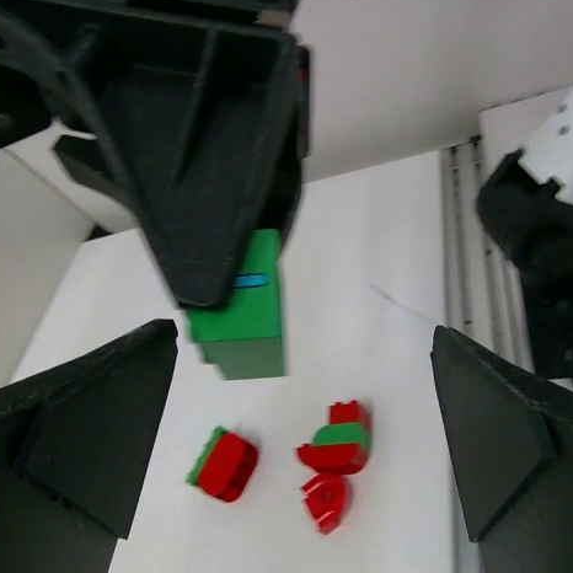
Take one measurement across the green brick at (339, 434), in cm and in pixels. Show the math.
Actual size ~ 4.8 cm
Opposite edges: (317, 432), (368, 437)
Apparent size = sqrt((368 - 317)**2 + (437 - 432)**2) = 51 px
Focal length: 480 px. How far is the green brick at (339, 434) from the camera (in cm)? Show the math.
Distance = focal length * actual size / apparent size = 480 * 4.8 / 51 = 45.2 cm
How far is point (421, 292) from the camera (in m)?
0.534
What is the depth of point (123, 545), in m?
0.504
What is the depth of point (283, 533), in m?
0.442
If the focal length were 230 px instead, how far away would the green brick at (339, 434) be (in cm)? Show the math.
Distance = focal length * actual size / apparent size = 230 * 4.8 / 51 = 21.6 cm
